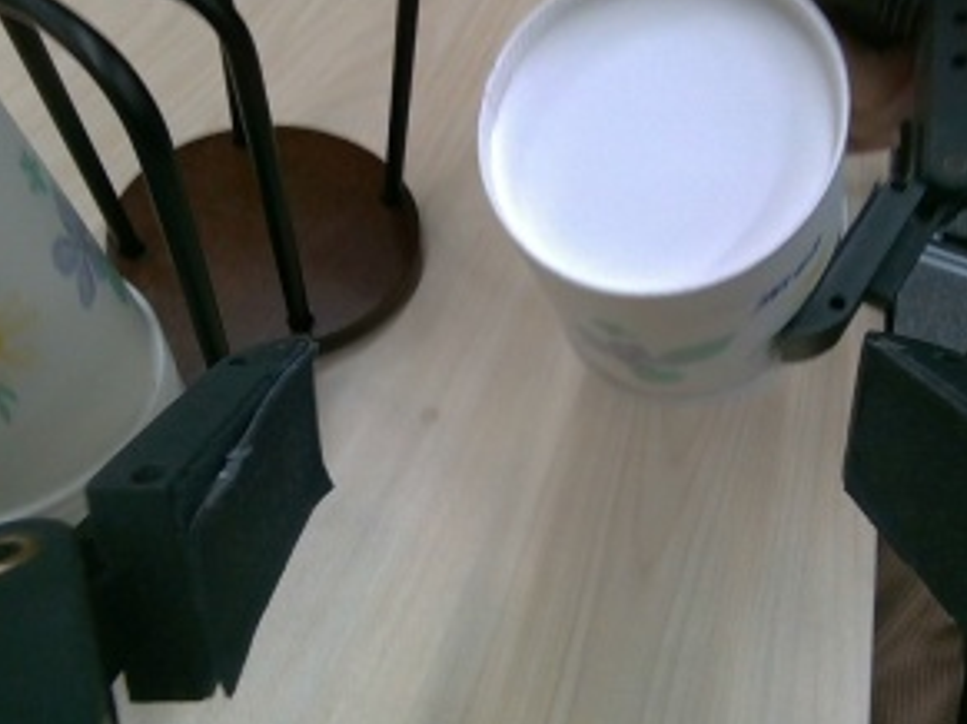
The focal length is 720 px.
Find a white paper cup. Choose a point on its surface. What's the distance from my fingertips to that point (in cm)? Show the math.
Where the fingertips would meet: at (577, 377), depth ≈ 11.4 cm
White paper cup: at (662, 111), depth ≈ 10.9 cm
Ahead = object depth − fingertip depth = 10.9 − 11.4 = -0.5 cm
Right of the fingertips ≈ 1.3 cm
Down from the fingertips ≈ -4.0 cm
Straight-line distance = √(ahead² + right² + down²) = √((-0.5)² + 1.3² + (-4.0)²) = 4.2 cm
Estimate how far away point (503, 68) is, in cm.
11.4
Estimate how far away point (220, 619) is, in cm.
6.8
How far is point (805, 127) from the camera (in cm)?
10.1
